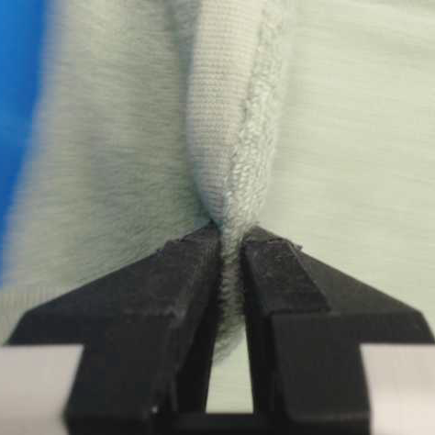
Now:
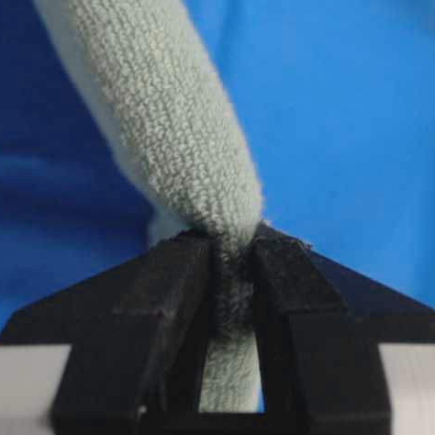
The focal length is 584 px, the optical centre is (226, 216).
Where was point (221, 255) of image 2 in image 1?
moved
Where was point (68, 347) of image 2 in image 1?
on the gripper
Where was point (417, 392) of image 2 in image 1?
on the gripper
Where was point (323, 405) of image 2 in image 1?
on the gripper
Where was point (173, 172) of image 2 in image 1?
moved
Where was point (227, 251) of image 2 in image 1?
moved
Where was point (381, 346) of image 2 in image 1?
on the gripper
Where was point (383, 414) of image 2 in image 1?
on the gripper
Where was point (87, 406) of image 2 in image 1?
on the gripper
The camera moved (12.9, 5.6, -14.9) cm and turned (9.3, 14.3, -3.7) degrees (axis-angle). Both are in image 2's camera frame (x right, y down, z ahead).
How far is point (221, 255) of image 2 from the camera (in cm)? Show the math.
Match in image 1: it moved, so can't triangulate
Depth ≈ 14.2 cm
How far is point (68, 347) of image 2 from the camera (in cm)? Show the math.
Match in image 1: it moves with the camera, so can't triangulate
Depth ≈ 8.9 cm
